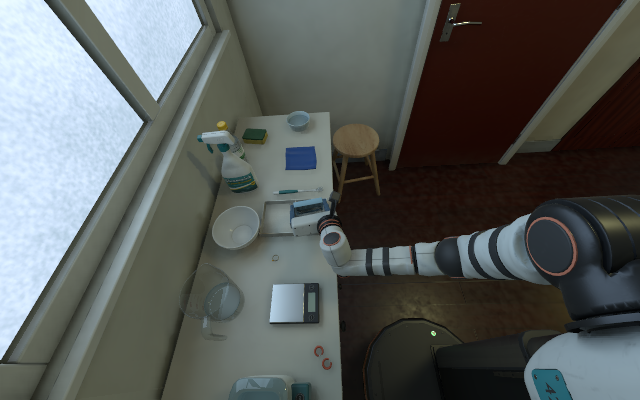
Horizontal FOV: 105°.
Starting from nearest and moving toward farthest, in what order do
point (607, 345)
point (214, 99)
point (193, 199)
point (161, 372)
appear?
1. point (607, 345)
2. point (161, 372)
3. point (193, 199)
4. point (214, 99)

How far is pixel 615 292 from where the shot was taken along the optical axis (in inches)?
8.11

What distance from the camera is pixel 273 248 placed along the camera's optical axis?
0.794 m

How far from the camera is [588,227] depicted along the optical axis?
225 millimetres

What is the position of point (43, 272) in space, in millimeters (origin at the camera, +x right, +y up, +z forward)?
(-481, -126, 427)

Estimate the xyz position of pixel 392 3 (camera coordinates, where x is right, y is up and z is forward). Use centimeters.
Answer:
(34.0, 92.1, 115.2)

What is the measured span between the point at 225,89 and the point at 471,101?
1.379 m

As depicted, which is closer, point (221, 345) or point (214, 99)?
point (221, 345)

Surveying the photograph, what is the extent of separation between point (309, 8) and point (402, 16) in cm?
45.2

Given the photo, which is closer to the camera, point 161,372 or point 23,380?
point 23,380

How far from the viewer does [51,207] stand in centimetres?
44.4

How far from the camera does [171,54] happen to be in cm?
80.6

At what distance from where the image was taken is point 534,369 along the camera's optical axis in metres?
0.284

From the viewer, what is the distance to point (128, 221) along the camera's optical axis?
1.815 feet

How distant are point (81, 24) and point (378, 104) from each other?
142.9 centimetres

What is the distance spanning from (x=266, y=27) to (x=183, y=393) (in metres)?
1.478

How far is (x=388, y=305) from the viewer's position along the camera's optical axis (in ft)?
4.628

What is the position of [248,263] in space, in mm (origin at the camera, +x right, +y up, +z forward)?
(-224, -199, 772)

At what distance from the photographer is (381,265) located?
563 millimetres

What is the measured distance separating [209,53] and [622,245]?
1.209 metres

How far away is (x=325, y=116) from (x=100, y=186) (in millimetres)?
867

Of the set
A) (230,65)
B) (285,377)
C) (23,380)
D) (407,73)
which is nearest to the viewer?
(23,380)

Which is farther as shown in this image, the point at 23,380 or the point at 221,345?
the point at 221,345
